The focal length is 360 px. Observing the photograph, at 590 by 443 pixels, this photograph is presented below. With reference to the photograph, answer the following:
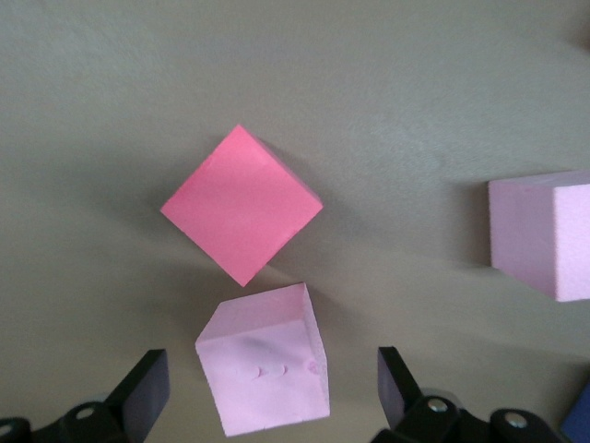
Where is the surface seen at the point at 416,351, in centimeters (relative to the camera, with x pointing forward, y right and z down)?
(25.0, 8.4, 9.0)

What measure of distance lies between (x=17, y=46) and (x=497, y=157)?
12.38 inches

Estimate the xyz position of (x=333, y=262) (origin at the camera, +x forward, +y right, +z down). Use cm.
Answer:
(24.1, 2.4, 2.7)

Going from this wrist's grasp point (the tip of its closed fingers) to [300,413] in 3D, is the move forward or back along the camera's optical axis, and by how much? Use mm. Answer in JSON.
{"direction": "forward", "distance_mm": 24}

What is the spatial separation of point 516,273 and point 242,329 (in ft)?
0.54

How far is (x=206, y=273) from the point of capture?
24.5 cm

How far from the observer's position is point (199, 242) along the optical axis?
0.18 meters

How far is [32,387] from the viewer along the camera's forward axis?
0.26 metres

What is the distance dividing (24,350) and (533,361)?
36.5 cm

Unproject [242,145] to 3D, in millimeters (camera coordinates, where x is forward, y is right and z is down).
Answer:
(171, -26, -37)

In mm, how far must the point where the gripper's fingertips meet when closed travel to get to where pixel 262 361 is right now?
24

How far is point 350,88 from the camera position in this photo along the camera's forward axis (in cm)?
22.3

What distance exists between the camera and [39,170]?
237 mm

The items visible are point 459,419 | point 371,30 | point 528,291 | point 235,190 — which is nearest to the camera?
point 459,419

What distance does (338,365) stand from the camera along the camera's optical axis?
0.829 ft

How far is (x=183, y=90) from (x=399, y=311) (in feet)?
0.67

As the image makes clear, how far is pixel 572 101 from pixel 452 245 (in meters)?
0.12

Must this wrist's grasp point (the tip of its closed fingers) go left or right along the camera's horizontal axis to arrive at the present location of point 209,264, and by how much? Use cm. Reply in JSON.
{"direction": "left", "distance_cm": 4.9}

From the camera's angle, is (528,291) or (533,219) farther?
(528,291)

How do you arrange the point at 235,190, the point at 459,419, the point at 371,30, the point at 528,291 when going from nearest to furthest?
the point at 459,419 < the point at 235,190 < the point at 371,30 < the point at 528,291

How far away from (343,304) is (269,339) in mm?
78

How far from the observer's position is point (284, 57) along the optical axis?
222mm

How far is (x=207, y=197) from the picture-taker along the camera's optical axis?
0.17 meters

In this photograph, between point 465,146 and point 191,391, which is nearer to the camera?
point 465,146

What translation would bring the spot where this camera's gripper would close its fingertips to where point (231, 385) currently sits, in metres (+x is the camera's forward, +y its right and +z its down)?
(0.022, -0.024, 0.025)

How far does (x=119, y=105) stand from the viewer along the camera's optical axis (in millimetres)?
229
